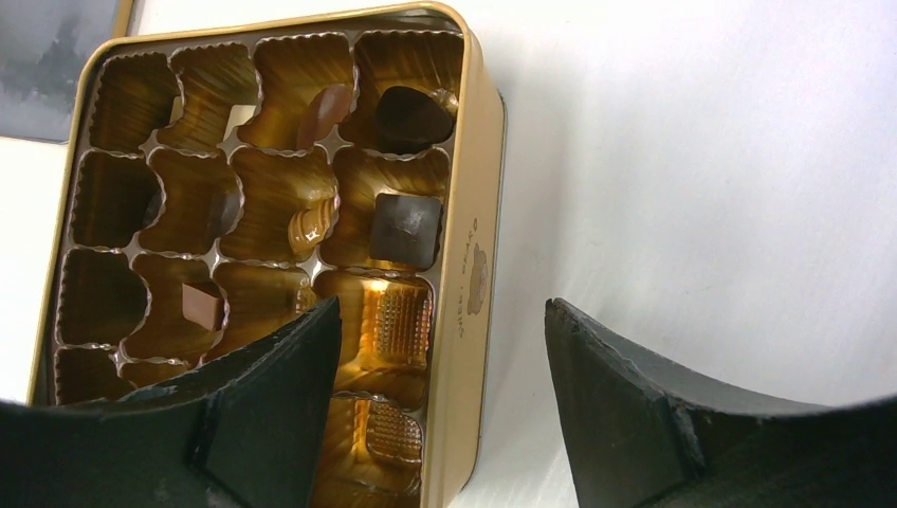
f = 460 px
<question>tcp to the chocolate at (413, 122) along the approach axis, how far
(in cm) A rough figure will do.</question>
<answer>7 centimeters.</answer>
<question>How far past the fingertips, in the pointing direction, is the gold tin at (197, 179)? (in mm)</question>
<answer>64 millimeters.</answer>
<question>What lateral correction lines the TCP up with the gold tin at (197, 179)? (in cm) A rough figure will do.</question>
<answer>10 centimeters left.</answer>
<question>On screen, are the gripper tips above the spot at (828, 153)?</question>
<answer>No.</answer>
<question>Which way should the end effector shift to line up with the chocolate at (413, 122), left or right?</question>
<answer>Left.</answer>
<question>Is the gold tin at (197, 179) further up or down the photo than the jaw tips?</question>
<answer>Up.</answer>
